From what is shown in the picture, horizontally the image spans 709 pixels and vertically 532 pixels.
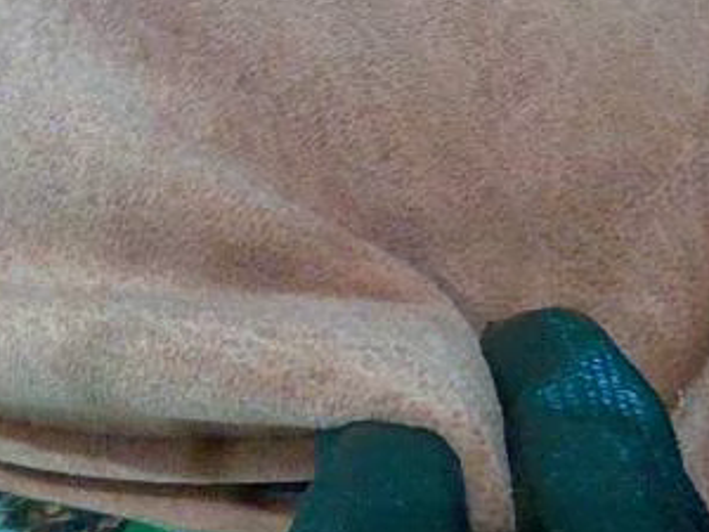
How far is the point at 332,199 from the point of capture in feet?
0.35

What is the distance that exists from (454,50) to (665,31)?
0.096 ft

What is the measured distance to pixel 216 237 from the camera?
9.9 cm

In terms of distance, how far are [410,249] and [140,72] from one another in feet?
0.12

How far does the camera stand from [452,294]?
110 millimetres

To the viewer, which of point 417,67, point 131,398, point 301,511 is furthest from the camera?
point 417,67

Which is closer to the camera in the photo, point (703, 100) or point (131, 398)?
point (131, 398)

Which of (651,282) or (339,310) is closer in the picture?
(339,310)

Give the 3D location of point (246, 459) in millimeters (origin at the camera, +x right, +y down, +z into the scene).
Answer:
(-11, 20, 96)

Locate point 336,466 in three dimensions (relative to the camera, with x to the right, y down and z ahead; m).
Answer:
(-0.001, 0.015, 0.071)

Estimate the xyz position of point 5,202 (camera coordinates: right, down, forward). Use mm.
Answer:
(-37, -7, 105)

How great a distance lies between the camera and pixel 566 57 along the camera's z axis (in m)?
0.12

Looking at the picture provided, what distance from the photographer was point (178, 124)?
10.5cm

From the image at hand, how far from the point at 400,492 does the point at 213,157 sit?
0.165 ft

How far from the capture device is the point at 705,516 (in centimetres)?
6.7

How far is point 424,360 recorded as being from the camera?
0.260ft

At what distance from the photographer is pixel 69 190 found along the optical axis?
102mm

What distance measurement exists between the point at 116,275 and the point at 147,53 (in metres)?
0.03

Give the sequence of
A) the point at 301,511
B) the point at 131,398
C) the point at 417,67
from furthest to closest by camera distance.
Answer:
the point at 417,67 > the point at 131,398 > the point at 301,511

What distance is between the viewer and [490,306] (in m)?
0.11

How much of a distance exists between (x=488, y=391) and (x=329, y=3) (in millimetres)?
53
